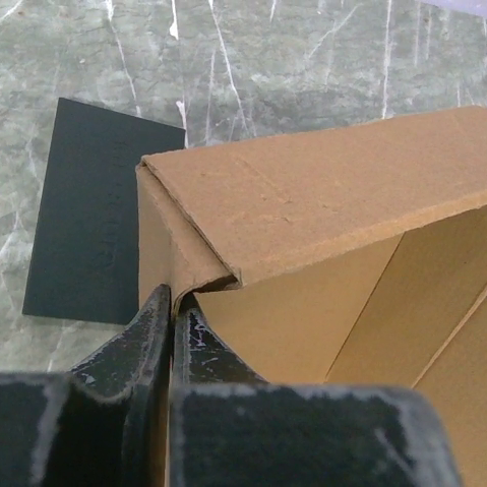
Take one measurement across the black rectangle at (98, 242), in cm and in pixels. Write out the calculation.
Real span ≈ 15.6 cm
Edges: (85, 320), (122, 114)
Span in the image = sqrt((122 - 85)^2 + (320 - 114)^2) = 209 px
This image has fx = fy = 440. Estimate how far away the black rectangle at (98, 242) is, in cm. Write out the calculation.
Depth = focal length * real span / span in the image = 440 * 15.6 / 209 = 32.8 cm
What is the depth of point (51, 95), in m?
0.343
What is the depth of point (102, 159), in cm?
32.4
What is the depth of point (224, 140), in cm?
39.4
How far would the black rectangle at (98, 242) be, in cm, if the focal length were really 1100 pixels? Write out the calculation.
Depth = focal length * real span / span in the image = 1100 * 15.6 / 209 = 82.1 cm
